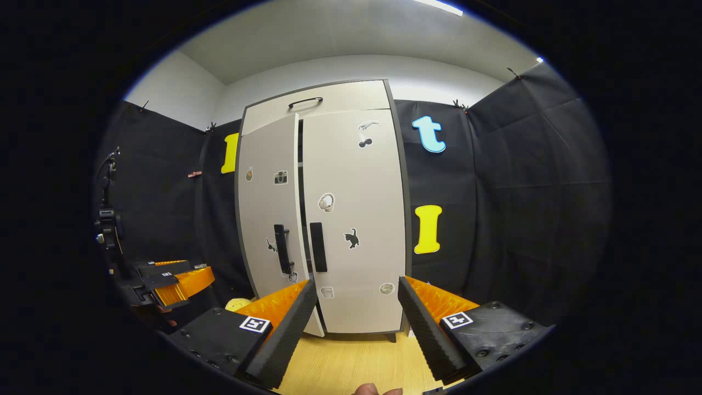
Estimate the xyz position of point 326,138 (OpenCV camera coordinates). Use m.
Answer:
(-0.069, -0.194, 0.443)

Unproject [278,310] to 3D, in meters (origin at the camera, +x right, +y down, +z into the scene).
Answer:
(-0.047, 0.080, 0.085)

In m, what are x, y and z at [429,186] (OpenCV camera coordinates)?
(0.455, -0.104, 0.960)

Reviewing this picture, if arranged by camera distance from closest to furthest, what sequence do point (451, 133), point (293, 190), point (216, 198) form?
point (293, 190) < point (216, 198) < point (451, 133)

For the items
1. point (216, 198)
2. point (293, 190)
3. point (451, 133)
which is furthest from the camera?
point (451, 133)

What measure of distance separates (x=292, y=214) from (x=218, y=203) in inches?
32.00

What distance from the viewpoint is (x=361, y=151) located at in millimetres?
438

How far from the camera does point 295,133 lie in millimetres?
402

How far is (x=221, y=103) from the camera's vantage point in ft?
3.061

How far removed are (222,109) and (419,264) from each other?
1.961 metres

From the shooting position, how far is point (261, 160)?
1.431 feet

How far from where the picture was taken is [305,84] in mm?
1020

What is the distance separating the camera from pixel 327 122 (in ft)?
1.465

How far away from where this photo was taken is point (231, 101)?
3.152ft

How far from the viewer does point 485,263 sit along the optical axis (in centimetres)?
80.2

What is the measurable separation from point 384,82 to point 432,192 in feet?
2.424

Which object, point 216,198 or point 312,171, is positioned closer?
point 312,171

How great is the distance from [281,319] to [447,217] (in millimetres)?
1077

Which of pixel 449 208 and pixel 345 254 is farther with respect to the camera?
pixel 449 208

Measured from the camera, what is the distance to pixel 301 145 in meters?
0.448

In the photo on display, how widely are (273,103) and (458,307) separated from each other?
688mm

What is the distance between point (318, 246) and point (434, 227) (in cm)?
77.9

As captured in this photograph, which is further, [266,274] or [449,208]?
[449,208]
